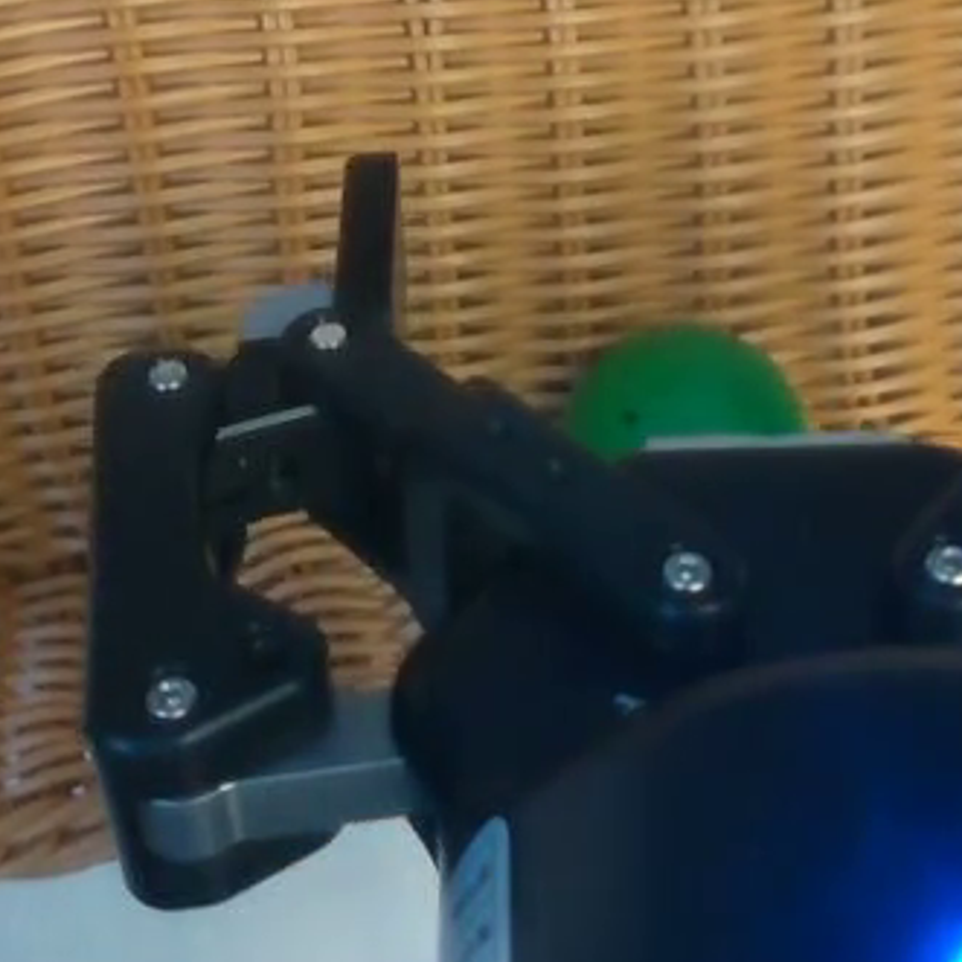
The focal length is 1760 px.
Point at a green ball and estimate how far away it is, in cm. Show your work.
Pixel: (684, 379)
Edge pixels: (570, 401), (780, 373)
Size in pixels = sqrt((780 - 570)^2 + (401 - 373)^2) = 212 px
Real size: about 3.8 cm
Depth = focal length * real size / size in pixels = 1760 * 3.8 / 212 = 31.5 cm
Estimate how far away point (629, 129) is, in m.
0.323
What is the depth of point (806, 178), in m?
0.332
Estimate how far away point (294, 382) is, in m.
0.175
